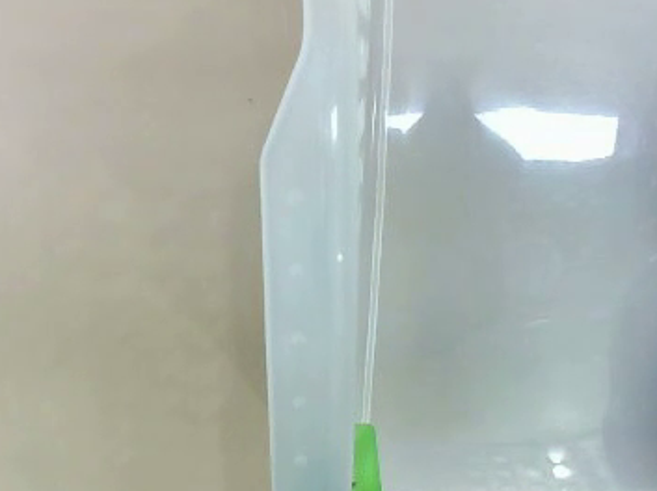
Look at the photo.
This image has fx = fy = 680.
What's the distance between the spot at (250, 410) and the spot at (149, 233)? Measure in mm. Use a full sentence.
Going straight from the spot at (250, 410) to the spot at (149, 233) covers 63 mm.
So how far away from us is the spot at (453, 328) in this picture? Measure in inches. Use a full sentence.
The distance between the lens and the spot at (453, 328) is 7.4 in.
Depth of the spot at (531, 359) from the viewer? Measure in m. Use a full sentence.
The z-distance from the camera to the spot at (531, 359) is 0.190 m.
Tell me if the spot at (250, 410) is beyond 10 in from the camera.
no
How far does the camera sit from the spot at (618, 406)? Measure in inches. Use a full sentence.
From where the picture was taken, the spot at (618, 406) is about 7.6 in away.
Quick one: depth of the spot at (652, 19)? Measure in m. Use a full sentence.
The spot at (652, 19) is at a depth of 0.162 m.
